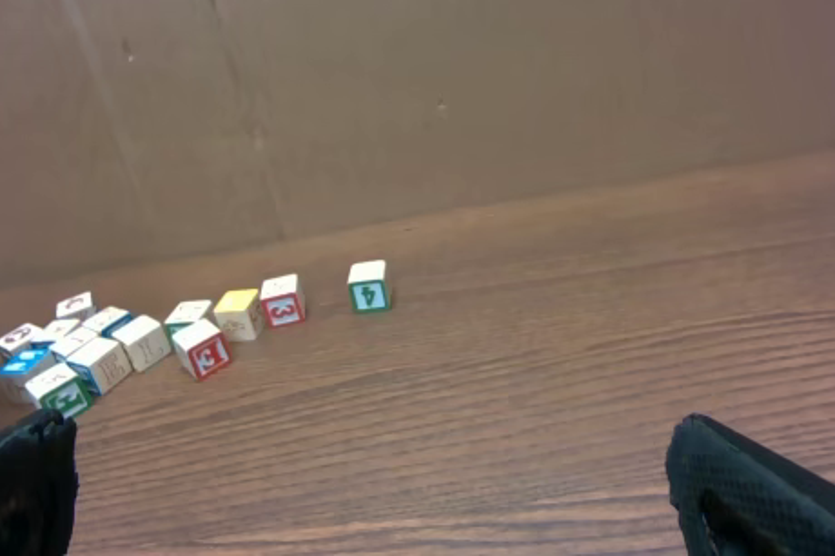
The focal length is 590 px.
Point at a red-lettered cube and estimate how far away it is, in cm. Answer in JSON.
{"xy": [280, 293], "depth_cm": 48.0}
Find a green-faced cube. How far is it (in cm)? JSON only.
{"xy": [369, 293], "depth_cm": 47.7}
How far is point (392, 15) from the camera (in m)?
0.551
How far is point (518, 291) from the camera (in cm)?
46.8
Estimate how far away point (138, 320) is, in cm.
48.4
